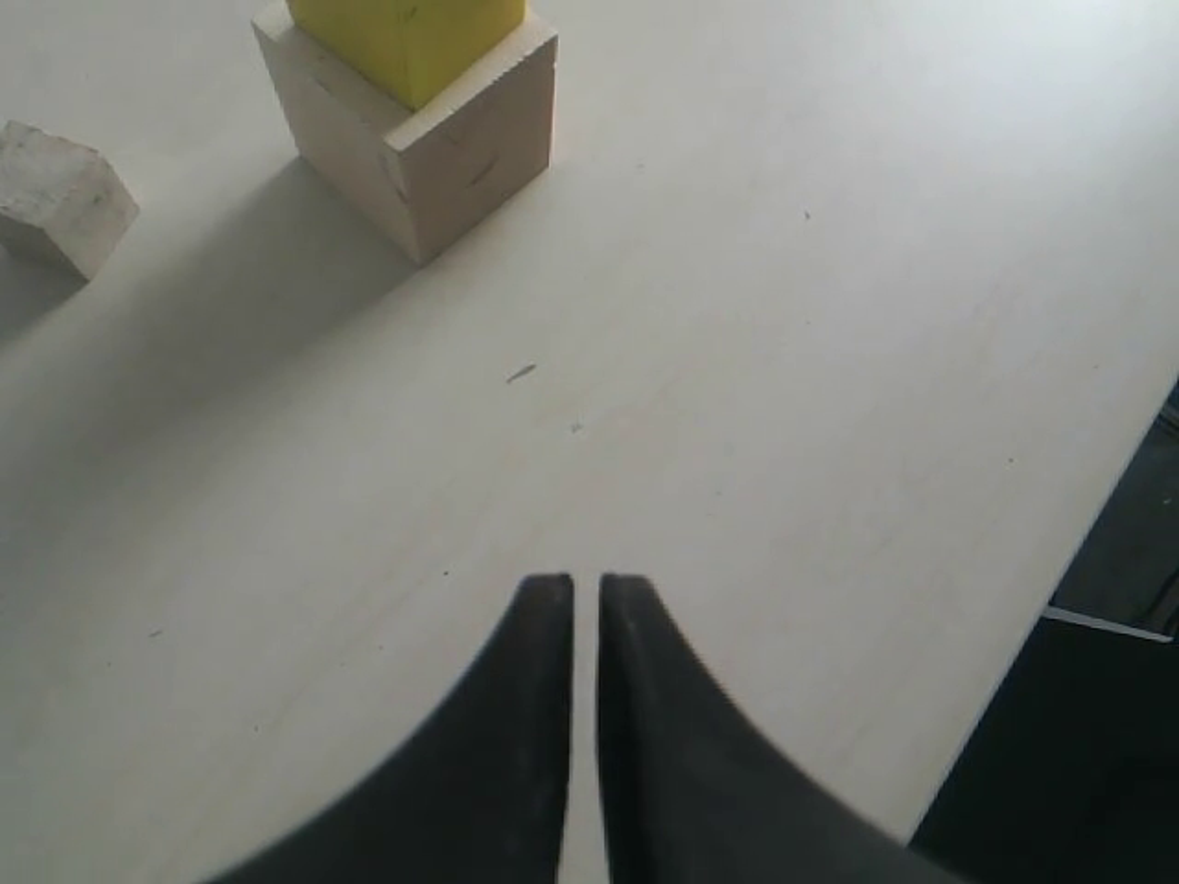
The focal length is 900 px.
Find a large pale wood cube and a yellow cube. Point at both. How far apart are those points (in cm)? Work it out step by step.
Large pale wood cube: pixel (428, 174), depth: about 33.6 cm
Yellow cube: pixel (411, 46), depth: about 29.5 cm
Gap across the image: about 3.1 cm
Depth gap = 33.6 - 29.5 = 4.1 cm
Distance = sqrt(gap across the image^2 + depth gap^2) = sqrt(3.1^2 + 4.1^2) = 5.1 cm
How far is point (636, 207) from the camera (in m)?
0.405
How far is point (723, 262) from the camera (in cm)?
39.8
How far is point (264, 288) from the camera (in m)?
0.377
